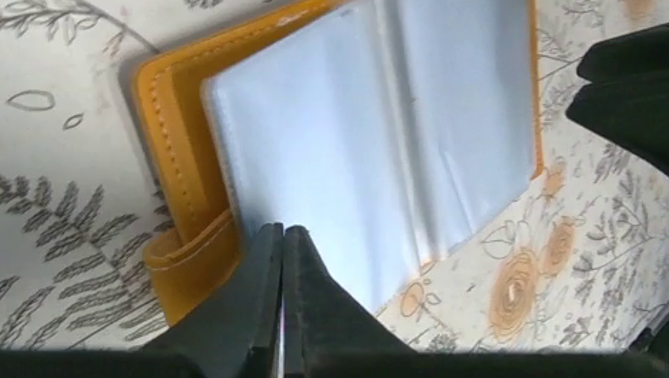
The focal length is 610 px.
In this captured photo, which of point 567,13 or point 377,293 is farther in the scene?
point 567,13

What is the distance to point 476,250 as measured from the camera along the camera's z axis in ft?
0.811

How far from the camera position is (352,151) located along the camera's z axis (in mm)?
170

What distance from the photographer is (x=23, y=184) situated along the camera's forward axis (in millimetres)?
116

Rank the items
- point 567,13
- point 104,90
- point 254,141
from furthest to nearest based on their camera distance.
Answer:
point 567,13
point 254,141
point 104,90

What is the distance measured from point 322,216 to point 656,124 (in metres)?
0.104

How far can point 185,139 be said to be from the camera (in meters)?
0.136

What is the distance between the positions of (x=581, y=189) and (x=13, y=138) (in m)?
0.268

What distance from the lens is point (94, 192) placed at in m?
0.127

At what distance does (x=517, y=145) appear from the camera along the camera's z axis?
233 millimetres

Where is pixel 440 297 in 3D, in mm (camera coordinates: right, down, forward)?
(39, 41, 236)

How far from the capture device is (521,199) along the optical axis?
0.266m

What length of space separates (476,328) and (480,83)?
0.107 m

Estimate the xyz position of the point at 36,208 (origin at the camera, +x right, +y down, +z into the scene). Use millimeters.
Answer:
(-60, 4, 119)

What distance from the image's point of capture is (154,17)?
0.128m

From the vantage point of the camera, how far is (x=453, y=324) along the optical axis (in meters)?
0.247

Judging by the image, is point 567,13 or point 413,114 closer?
point 413,114

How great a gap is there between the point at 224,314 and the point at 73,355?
0.187 feet

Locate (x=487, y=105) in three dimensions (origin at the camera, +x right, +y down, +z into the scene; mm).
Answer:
(52, -29, 214)

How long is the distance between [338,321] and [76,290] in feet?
0.229

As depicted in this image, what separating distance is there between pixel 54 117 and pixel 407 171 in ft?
0.350

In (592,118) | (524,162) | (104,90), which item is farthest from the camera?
(524,162)

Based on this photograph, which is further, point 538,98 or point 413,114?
point 538,98
